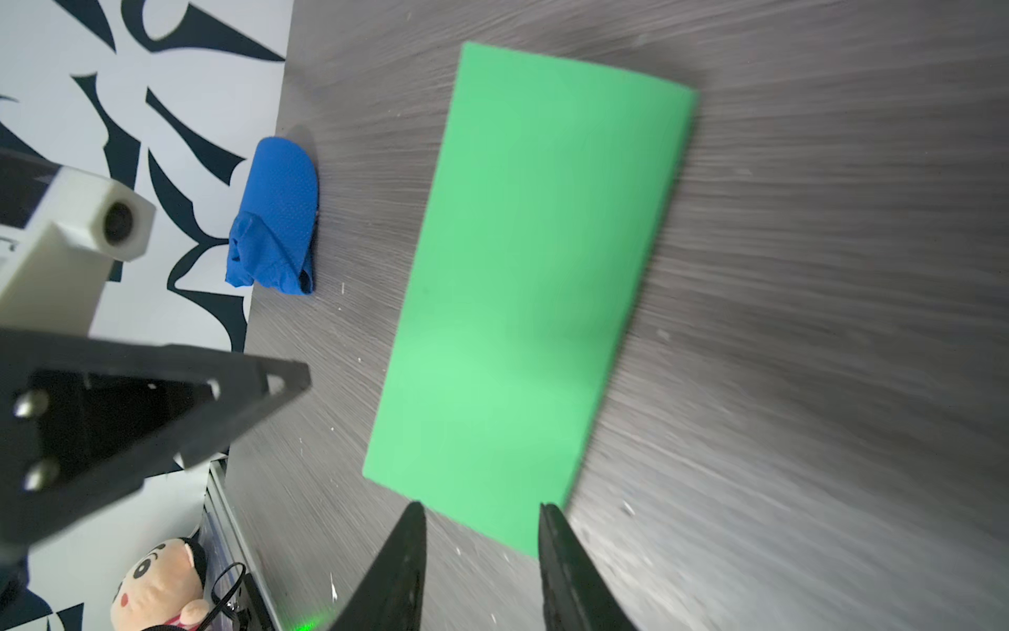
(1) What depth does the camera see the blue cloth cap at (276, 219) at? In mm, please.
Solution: The camera is 355 millimeters from the blue cloth cap at (276, 219).
